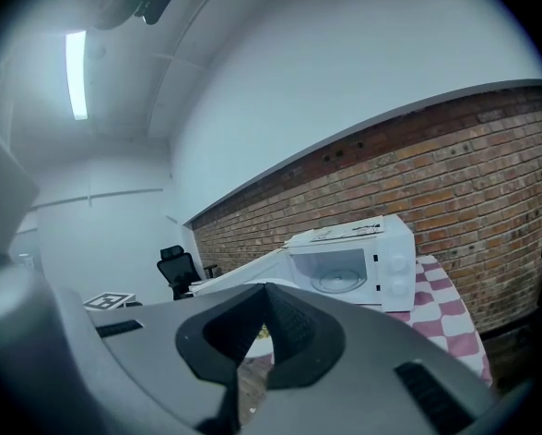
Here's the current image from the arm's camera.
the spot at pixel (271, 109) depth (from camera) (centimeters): 72.4
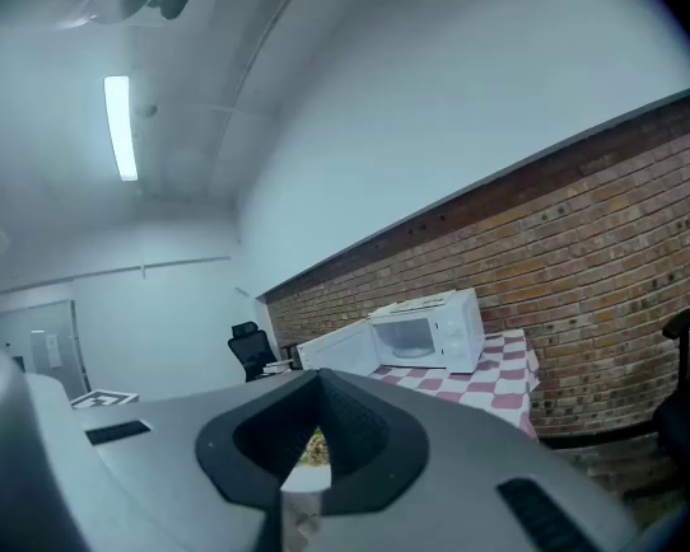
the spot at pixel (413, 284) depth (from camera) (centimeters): 110.4
